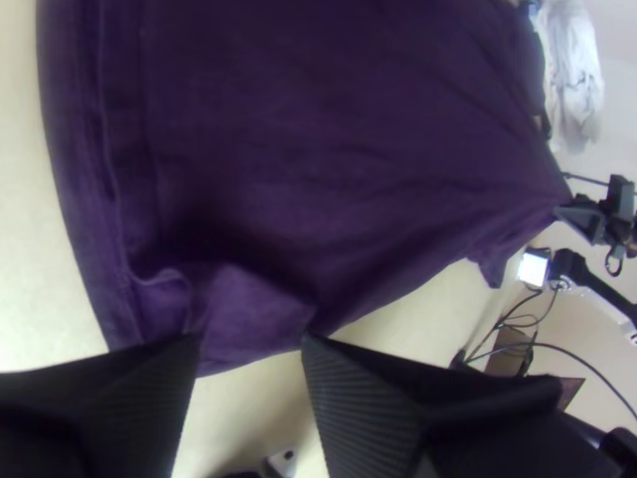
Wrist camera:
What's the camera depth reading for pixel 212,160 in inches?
Roughly 5.2 inches.
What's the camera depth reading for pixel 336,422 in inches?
Somewhere near 3.1 inches.
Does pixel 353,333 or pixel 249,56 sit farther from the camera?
That would be pixel 353,333.
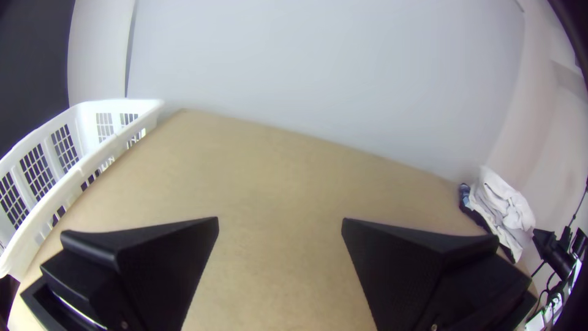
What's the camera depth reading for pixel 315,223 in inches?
Roughly 11.7 inches.
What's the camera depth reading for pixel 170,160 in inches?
Somewhere near 13.2 inches.
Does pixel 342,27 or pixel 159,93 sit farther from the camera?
That would be pixel 159,93.
